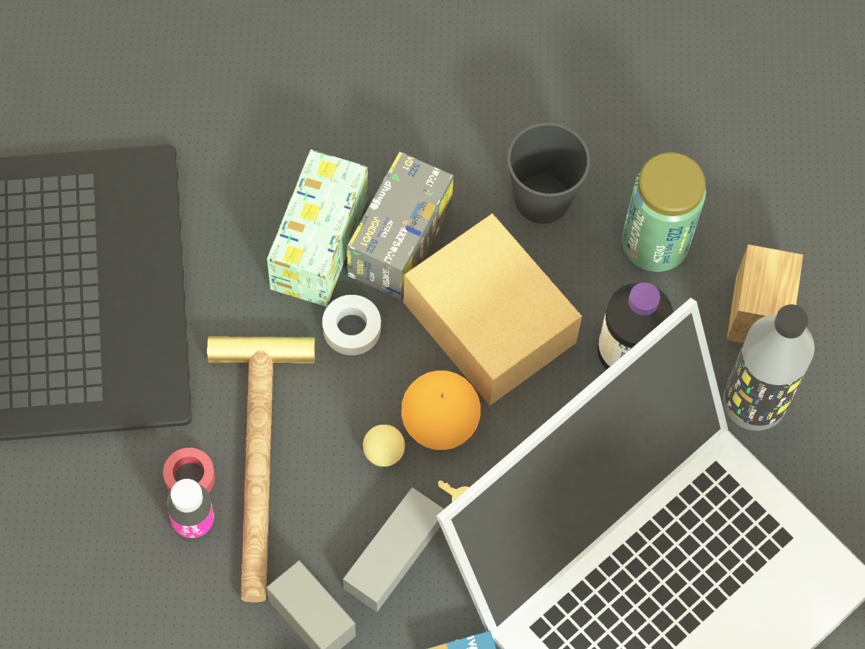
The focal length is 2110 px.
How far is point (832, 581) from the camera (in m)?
2.115
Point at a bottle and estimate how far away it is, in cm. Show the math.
Position in the image: (190, 510)
Endpoints: (169, 515), (211, 505)
Span in pixels = sqrt((211 - 169)^2 + (515 - 505)^2) = 43 px
Actual span: about 4.2 cm
Distance = focal length * actual span / span in pixels = 2110 * 4.2 / 43 = 206.1 cm
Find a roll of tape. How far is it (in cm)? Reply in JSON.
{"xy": [189, 458], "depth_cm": 214.8}
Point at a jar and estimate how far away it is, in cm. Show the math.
Position in the image: (664, 211)
Endpoints: (630, 201), (697, 222)
Span in pixels = sqrt((697 - 630)^2 + (222 - 201)^2) = 70 px
Actual span: about 7.1 cm
Distance = focal length * actual span / span in pixels = 2110 * 7.1 / 70 = 214.0 cm
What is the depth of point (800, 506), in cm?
214.6
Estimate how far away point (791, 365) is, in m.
2.043
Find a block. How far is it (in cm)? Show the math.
Position in the image: (311, 609)
Endpoints: (292, 627), (330, 594)
Span in pixels = sqrt((330 - 292)^2 + (627 - 594)^2) = 50 px
Actual span: about 4.9 cm
Distance = focal length * actual span / span in pixels = 2110 * 4.9 / 50 = 206.8 cm
